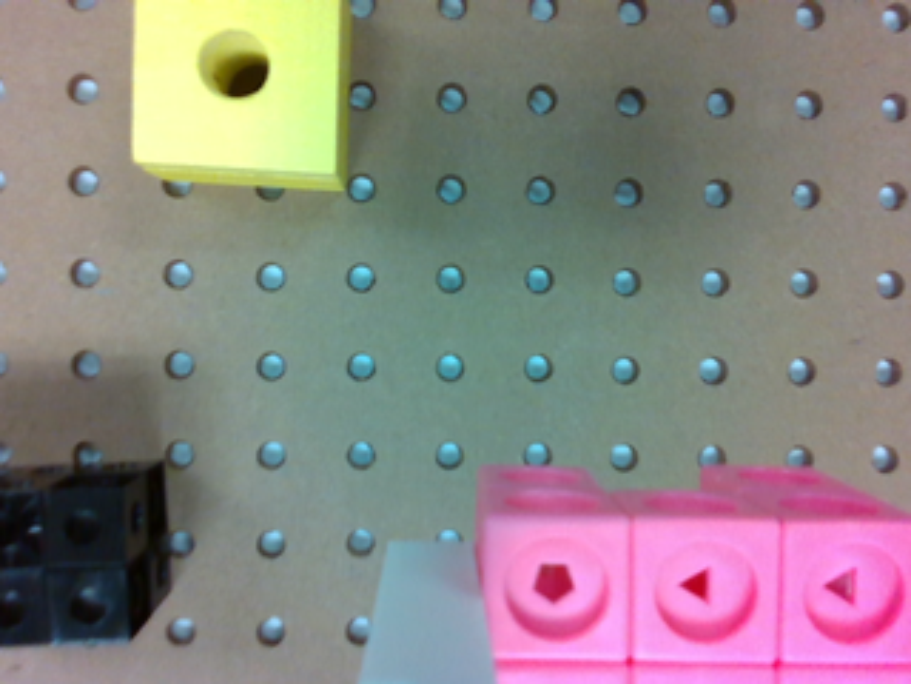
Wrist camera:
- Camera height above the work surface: 9.8 inches
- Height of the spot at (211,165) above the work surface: 1.2 inches
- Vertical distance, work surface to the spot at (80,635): 1.5 inches
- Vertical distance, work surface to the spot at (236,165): 1.2 inches
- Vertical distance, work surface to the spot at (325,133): 1.2 inches
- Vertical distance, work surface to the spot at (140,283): 0.0 inches
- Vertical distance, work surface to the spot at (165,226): 0.0 inches
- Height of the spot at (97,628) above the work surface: 1.5 inches
